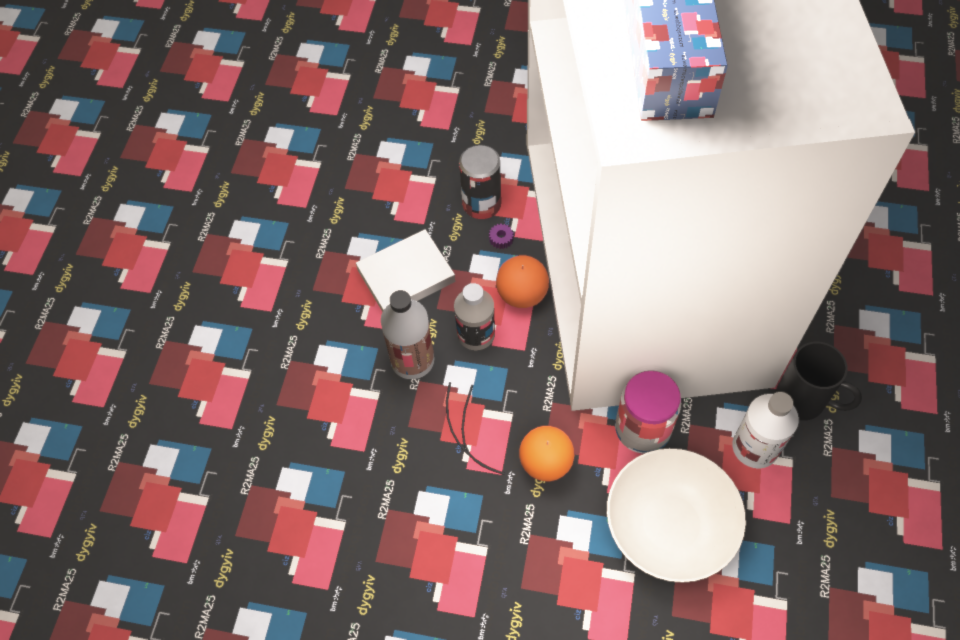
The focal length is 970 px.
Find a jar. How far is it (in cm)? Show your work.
Position in the image: (648, 411)
Endpoints: (620, 402), (675, 421)
Size in pixels = √((675 - 620)² + (421 - 402)²) = 58 px
Physical size ≈ 8.0 cm
Depth = focal length · physical size / size in pixels = 970 · 8.0 / 58 = 133.8 cm
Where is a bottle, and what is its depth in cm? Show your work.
Position in the image: (407, 336)
Endpoints: (384, 338), (429, 330)
Size in pixels = √((429 - 384)² + (338 - 330)²) = 46 px
Physical size ≈ 6.5 cm
Depth = focal length · physical size / size in pixels = 970 · 6.5 / 46 = 137.1 cm
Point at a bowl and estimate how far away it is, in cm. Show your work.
Position in the image: (676, 515)
Endpoints: (608, 515), (744, 515)
Size in pixels = 744 - 608 = 136 px
Physical size ≈ 18.7 cm
Depth = focal length · physical size / size in pixels = 970 · 18.7 / 136 = 133.4 cm
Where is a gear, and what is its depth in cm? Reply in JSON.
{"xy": [499, 232], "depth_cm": 162.0}
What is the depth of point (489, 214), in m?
1.633
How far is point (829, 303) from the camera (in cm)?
154.6
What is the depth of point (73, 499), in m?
1.429
